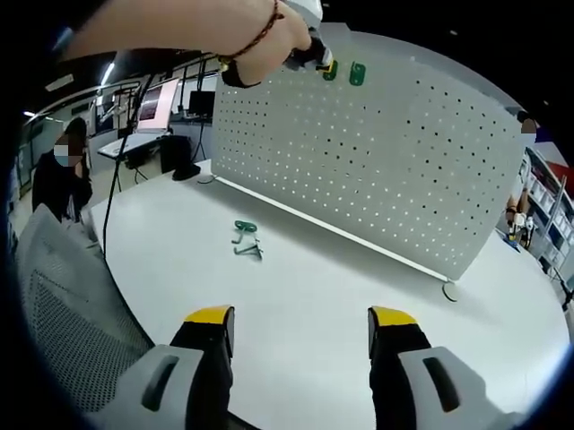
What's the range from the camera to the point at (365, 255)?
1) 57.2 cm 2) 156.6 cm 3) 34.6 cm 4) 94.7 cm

3

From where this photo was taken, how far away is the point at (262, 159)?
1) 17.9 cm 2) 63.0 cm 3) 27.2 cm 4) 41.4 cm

4

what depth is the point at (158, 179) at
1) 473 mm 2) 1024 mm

1

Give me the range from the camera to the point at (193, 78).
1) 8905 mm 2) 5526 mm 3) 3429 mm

3

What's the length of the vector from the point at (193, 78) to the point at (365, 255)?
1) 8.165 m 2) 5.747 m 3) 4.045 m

2

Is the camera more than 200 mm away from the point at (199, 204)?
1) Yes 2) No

1

